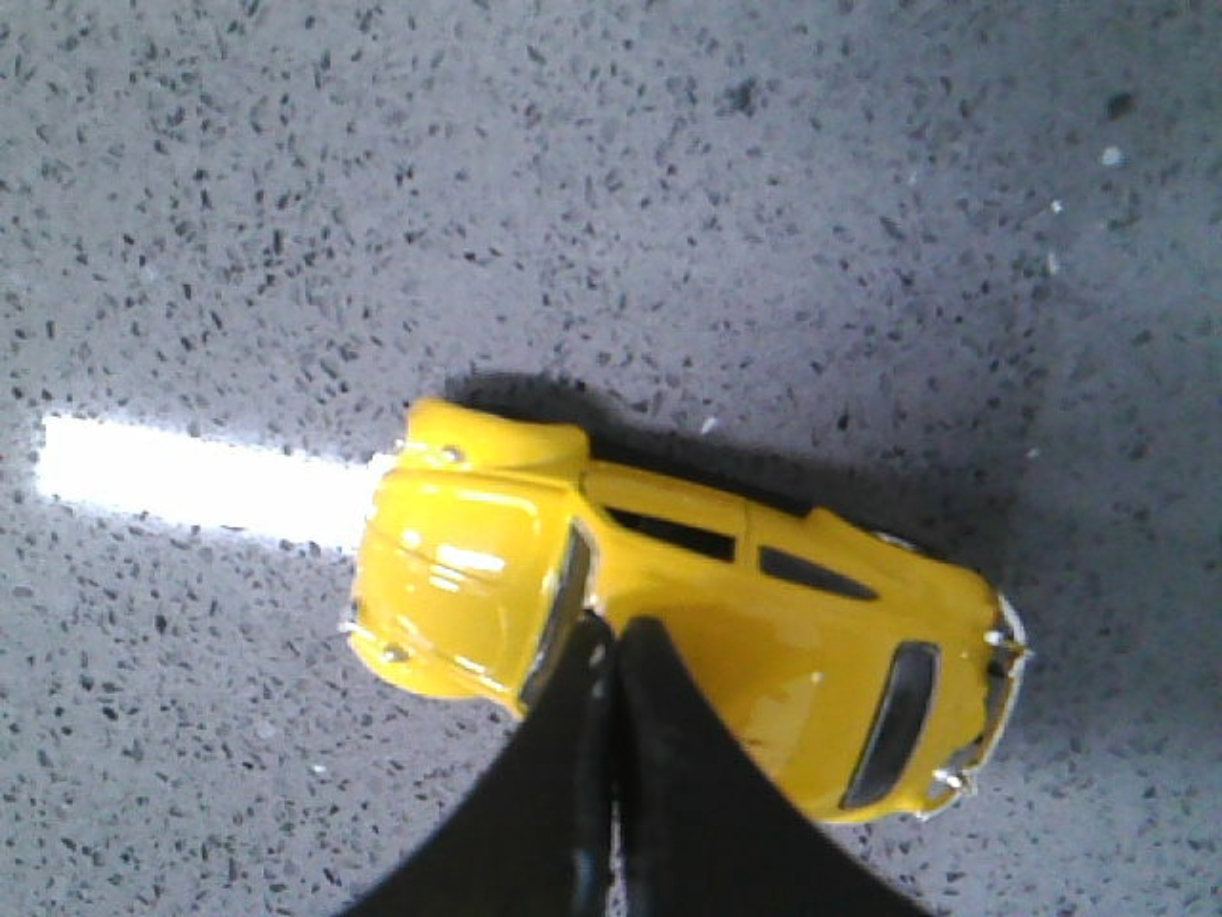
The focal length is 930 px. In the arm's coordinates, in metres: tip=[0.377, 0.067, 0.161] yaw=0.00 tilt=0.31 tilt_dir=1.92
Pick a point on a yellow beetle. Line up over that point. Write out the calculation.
Yellow beetle: pixel (860, 660)
Where the gripper would land: (650, 595)
Error right in the picture ≈ 0.031 m
Error up in the picture ≈ -0.001 m
Picture right, in the arm's axes = (cos(yaw), sin(yaw)) = (cos(0.00), sin(0.00)) = (1.000, 0.000)
Picture up, in the arm's axes = (-sin(yaw), cos(yaw)) = (0.000, 1.000)
Move = error right · picture right + error up · picture up = 0.031 · (1.000, 0.000) + (-0.001) · (0.000, 1.000) = (0.031, -0.001) m
Goal = tip + move = (0.377, 0.067) + (0.031, -0.001) = (0.408, 0.066) m
Length of the move = √(0.031² + (-0.001)²) = 0.031 m
Lined up before the move (within 0.02 m)? 0.031 ≥ 0.02, so no
